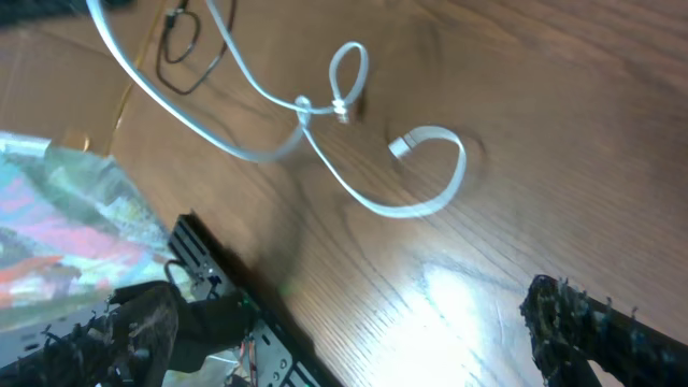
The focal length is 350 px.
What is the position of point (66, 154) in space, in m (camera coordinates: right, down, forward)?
(-0.576, -0.079, 0.725)

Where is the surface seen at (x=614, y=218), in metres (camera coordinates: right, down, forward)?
(0.205, 0.020, 0.259)

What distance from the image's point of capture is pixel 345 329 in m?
0.380

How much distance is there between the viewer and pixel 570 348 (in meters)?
0.069

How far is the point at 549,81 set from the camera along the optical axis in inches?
11.50

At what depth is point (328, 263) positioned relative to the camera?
1.316ft

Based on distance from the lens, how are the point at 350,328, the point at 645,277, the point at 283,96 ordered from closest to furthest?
1. the point at 645,277
2. the point at 350,328
3. the point at 283,96

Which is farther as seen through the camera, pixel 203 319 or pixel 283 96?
pixel 283 96

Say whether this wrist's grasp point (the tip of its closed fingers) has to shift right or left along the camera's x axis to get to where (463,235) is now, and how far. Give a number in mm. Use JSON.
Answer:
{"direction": "right", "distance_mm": 113}

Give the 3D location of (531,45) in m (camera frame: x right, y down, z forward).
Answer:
(0.167, -0.128, 0.302)

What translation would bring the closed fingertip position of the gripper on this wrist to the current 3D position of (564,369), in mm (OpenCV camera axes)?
(46, 1, -24)

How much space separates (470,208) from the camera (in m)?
0.319

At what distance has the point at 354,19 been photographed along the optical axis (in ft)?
1.364

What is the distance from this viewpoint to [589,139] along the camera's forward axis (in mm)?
272

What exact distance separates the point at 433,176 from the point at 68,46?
0.707 metres

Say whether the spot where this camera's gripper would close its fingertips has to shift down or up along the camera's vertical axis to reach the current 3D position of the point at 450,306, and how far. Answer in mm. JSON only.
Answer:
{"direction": "down", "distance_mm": 71}

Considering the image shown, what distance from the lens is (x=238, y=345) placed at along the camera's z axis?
41.2 centimetres

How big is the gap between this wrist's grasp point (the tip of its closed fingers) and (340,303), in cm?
30.6

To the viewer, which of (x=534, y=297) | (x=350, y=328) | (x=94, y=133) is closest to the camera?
(x=534, y=297)

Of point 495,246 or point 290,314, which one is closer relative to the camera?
point 495,246

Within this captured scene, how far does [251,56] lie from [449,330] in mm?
450

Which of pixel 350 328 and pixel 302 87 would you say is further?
pixel 302 87

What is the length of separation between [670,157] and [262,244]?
1.355ft

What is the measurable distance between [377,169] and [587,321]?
1.017 feet

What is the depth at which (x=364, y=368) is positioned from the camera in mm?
362

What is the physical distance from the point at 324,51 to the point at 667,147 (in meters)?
0.349
